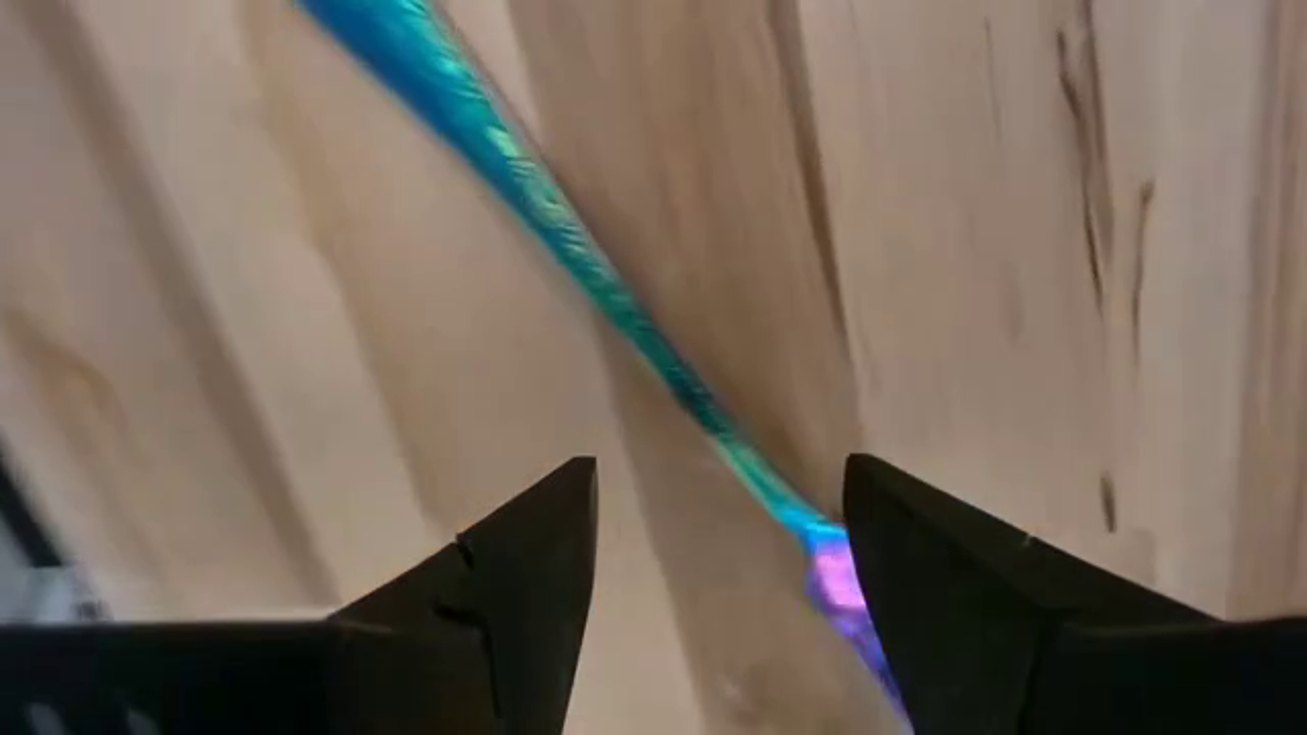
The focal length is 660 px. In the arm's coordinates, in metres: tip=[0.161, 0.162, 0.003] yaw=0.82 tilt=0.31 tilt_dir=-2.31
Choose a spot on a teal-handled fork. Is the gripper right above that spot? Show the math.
Teal-handled fork: pixel (613, 299)
Going straight down, the gripper lands at: (747, 438)
Error right in the picture ≈ -0.025 m
Error up in the picture ≈ 0.026 m
Picture right, in the arm's axes = (cos(yaw), sin(yaw)) = (cos(0.82), sin(0.82)) = (0.682, 0.731)
Picture up, in the arm's axes = (-sin(yaw), cos(yaw)) = (-0.731, 0.682)
Move = error right × picture right + error up × picture up = -0.025 × (0.682, 0.731) + 0.026 × (-0.731, 0.682) = (-0.036, -0.001) m
New position = tip + move = (0.161, 0.162) + (-0.036, -0.001) = (0.125, 0.161) m
Distance to move = √((-0.036)² + (-0.001)²) = 0.036 m
Lined up (within 0.02 m)? 0.036 ≥ 0.02, so no
